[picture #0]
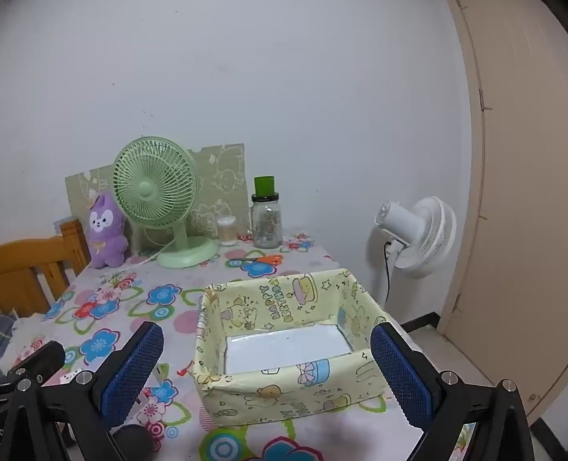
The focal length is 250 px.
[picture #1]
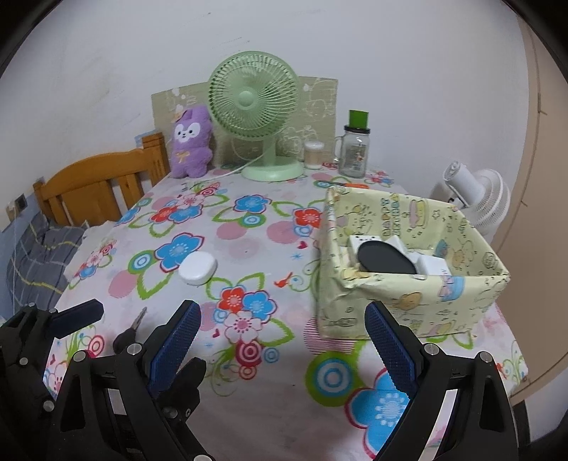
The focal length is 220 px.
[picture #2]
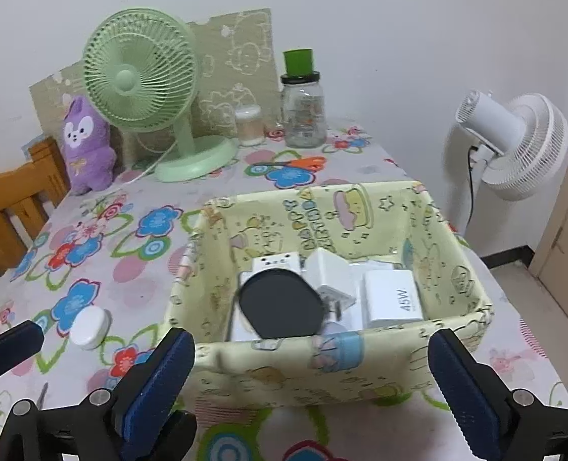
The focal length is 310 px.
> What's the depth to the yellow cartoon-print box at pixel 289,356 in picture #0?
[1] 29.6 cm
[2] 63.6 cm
[1]
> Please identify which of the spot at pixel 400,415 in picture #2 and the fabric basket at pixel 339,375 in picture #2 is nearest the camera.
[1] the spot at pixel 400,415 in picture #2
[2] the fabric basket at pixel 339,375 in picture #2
[2]
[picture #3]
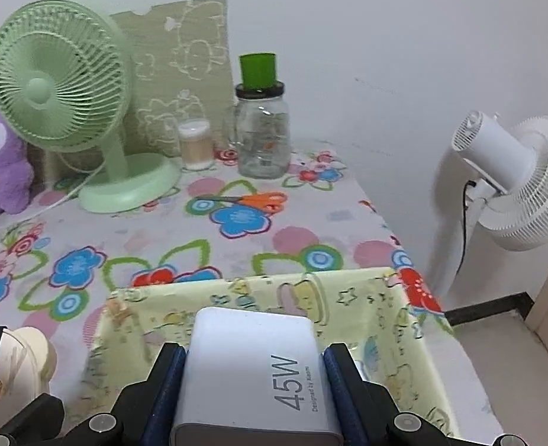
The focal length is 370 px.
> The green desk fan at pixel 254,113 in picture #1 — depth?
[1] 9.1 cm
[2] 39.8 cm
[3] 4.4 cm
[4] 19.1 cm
[2]
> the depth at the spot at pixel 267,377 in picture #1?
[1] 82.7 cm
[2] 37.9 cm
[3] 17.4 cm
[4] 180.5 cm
[3]
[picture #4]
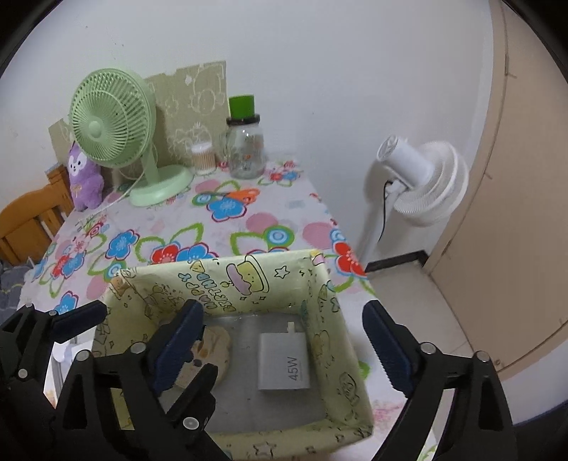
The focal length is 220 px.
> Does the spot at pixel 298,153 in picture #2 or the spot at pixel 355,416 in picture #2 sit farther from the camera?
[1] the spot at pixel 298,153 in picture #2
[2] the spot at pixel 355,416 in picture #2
[1]
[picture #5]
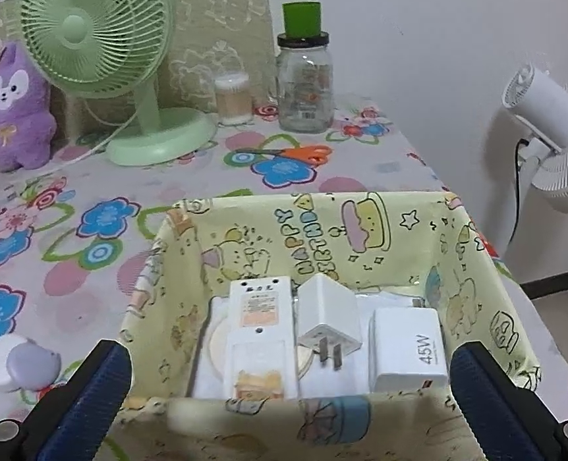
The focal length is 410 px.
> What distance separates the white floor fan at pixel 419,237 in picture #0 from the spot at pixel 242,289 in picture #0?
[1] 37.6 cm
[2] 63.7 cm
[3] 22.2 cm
[2]
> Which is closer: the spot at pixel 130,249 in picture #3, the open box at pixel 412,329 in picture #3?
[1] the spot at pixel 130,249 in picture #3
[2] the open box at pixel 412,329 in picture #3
[2]
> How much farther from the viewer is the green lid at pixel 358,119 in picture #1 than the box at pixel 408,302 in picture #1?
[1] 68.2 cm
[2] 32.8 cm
[2]
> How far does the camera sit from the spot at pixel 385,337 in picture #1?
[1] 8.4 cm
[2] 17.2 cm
[1]
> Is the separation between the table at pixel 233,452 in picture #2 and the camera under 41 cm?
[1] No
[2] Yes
[2]
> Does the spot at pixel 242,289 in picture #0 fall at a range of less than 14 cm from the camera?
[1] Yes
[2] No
[2]
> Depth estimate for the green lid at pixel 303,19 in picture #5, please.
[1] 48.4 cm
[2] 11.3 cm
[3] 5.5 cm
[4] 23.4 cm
[1]
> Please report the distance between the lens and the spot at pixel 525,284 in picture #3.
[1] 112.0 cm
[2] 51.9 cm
[1]
